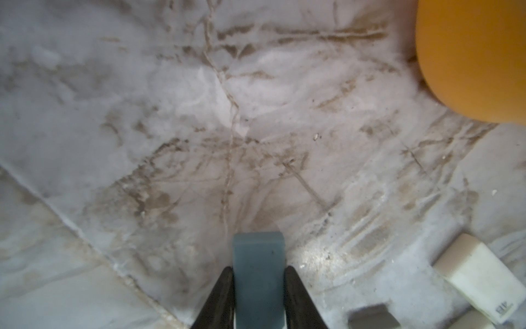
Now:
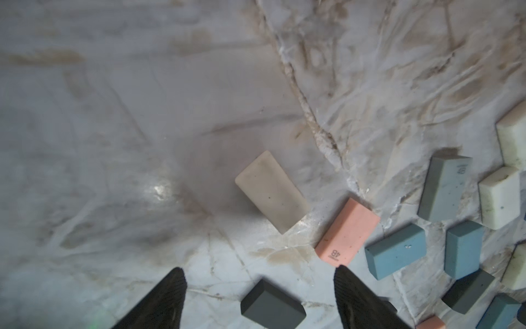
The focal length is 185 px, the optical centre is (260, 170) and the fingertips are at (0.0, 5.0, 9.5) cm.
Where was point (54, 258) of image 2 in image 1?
out of view
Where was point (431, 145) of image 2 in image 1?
[344, 309]
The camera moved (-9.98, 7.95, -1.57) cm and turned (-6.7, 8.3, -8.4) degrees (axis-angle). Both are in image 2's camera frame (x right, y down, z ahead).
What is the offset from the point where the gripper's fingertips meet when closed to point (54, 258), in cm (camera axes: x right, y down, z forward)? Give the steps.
Same point in image 1: out of view, so can't triangulate
Depth ≈ 10.4 cm
Right of the camera ≈ -11.6 cm
Down from the camera ≈ 4.6 cm
From the fingertips = (right, down, depth) - fingertips = (-11.6, 4.6, 10.4) - (0.0, 5.0, 9.5) = (-11.6, -0.4, 0.9) cm
Between the fingers? no
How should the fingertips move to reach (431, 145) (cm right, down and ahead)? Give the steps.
Same point in image 1: (344, 309)
Lens distortion: small
Corrected for the turn = (344, 309) rotated by (6.7, -8.3, 8.4) degrees = (292, 280)
Parallax in x = 292 - 431 = -139 px
Pixels from centre = 292 - 260 = 32 px
Depth = (focal length * move right - pixels from centre * move ahead) / parallax = (185 * (-9.98) - 32 * (-1.57)) / (-139) = (-1846.3 - (-50.24)) / (-139) = -1796.06 / (-139) = 12.9 cm
Right of the camera ≈ 12.0 cm
Down from the camera ≈ -1.6 cm
From the fingertips = (right, down, depth) - fingertips = (12.0, -1.6, 12.9) - (0.0, 5.0, 9.5) = (12.0, -6.6, 3.4) cm
Between the fingers? no
